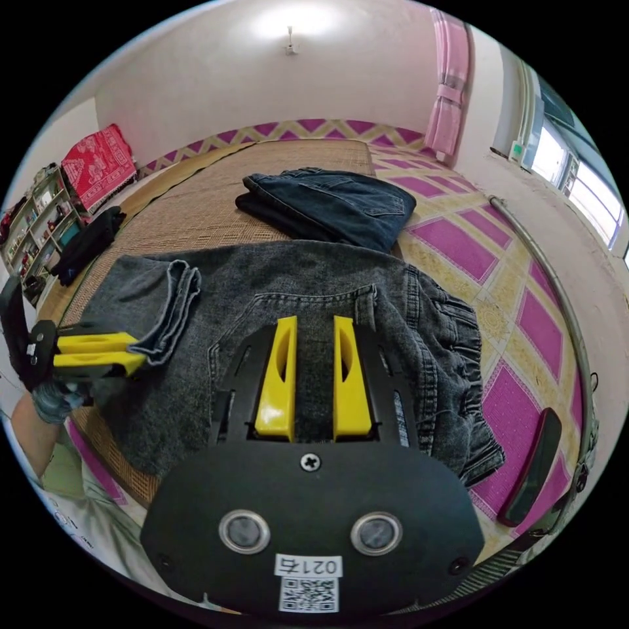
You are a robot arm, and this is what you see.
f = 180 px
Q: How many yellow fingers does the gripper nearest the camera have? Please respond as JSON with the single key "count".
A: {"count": 2}
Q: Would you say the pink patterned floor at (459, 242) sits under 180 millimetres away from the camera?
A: No.
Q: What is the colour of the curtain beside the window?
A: Pink
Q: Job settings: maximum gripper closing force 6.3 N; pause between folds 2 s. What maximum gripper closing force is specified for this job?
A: 6.3 N
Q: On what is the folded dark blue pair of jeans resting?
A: On the woven mat
